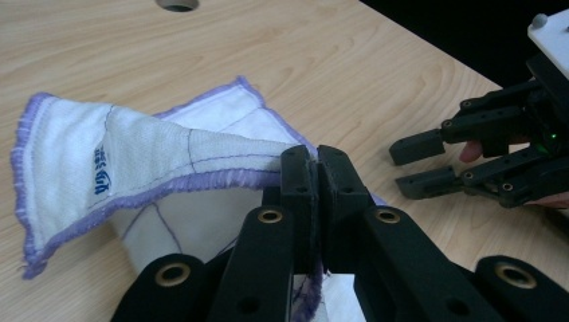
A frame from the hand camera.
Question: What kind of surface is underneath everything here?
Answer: A light wood-grain tabletop

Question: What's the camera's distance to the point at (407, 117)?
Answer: 29.5 cm.

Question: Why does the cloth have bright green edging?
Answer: Its edging is purple, not green.

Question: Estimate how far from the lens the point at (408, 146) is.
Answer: 23.1 cm.

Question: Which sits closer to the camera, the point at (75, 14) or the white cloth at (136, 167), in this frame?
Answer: The white cloth at (136, 167).

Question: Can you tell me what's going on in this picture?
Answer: A black gripper is pinching a white cloth with purple stitched edges above a table, while another black gripper is visible at the right.

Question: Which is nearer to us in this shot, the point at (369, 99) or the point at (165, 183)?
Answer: The point at (165, 183).

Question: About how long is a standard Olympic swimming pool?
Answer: 50 metres

